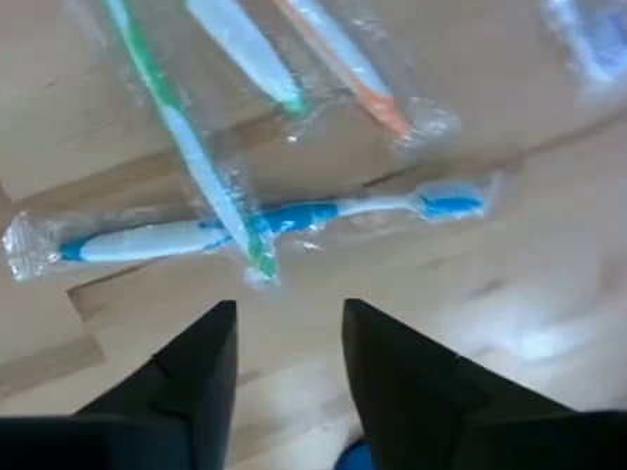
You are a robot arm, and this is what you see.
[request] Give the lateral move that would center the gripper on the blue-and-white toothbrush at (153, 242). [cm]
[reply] Left 5.3 cm.
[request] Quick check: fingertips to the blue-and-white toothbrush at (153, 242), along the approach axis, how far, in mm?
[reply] Roughly 82 mm.
